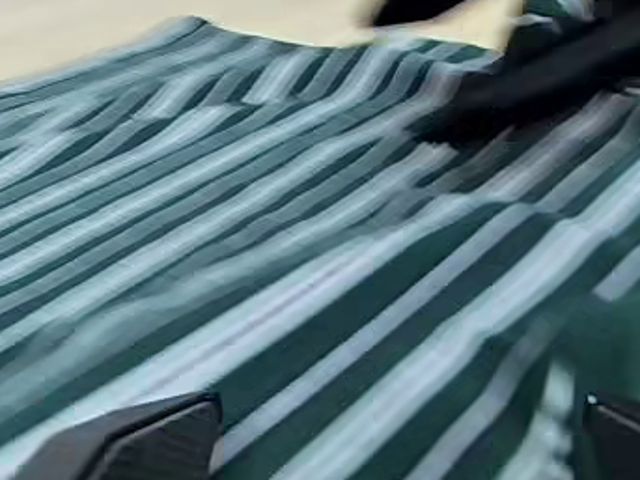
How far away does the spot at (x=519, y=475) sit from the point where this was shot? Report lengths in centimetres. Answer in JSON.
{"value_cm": 10.9}
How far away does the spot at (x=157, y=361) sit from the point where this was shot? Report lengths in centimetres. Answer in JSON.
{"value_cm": 14.4}
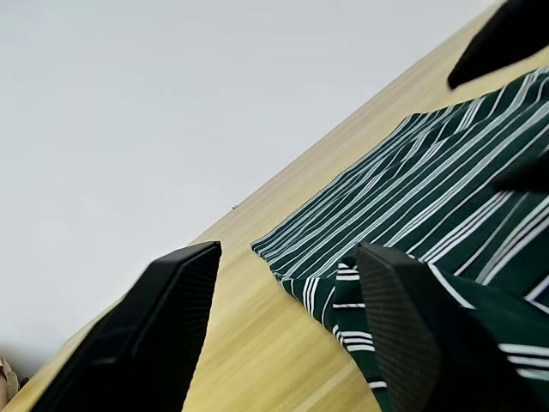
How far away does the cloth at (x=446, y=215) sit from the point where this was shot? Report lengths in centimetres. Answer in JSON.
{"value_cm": 18.9}
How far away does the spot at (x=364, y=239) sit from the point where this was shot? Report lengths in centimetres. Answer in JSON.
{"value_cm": 24.7}
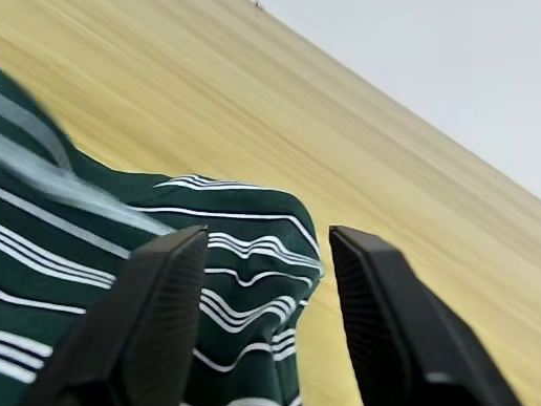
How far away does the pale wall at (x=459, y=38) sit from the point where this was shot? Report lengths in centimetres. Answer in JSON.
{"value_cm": 43.3}
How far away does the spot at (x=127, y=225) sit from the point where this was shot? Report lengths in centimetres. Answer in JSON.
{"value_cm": 14.7}
